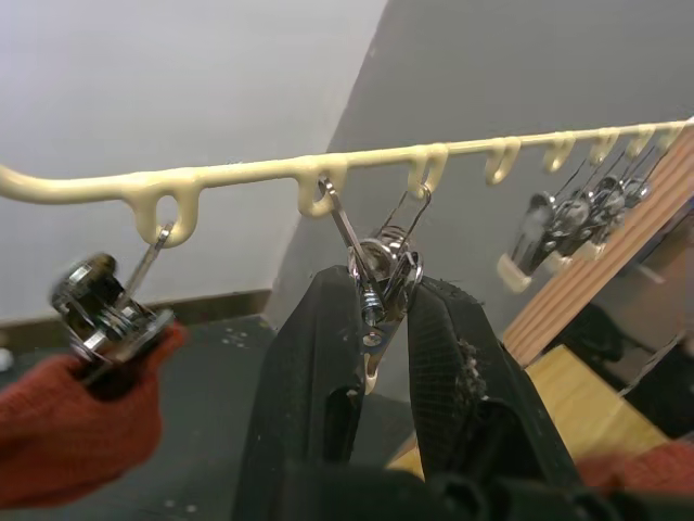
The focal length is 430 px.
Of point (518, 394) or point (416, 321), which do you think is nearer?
point (518, 394)

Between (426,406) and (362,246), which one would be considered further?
(362,246)

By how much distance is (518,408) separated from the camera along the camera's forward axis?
0.06 m

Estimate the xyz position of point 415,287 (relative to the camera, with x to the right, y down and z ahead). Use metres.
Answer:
(0.015, 0.006, 0.096)

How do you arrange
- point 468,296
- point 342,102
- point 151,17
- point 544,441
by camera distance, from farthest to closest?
1. point 342,102
2. point 151,17
3. point 468,296
4. point 544,441

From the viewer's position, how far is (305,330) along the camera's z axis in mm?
72

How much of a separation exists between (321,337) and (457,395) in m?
0.02

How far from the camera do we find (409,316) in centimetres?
9.7

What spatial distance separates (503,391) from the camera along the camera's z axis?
2.55 inches

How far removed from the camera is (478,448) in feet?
0.21

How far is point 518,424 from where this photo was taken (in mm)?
62

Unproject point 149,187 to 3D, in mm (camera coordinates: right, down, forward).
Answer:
(-41, -15, 87)

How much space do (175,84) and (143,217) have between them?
61.3 centimetres

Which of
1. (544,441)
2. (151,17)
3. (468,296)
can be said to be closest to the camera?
(544,441)

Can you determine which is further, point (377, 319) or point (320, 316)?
point (377, 319)

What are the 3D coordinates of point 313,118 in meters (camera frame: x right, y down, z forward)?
(-0.065, -0.272, 0.815)

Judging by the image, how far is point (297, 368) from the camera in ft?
0.21

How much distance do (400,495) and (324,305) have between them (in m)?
0.04

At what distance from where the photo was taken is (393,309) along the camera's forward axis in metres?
0.10

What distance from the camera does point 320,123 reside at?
835 mm

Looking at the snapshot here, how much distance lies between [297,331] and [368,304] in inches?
1.30

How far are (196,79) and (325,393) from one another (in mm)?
673

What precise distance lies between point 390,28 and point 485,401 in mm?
780
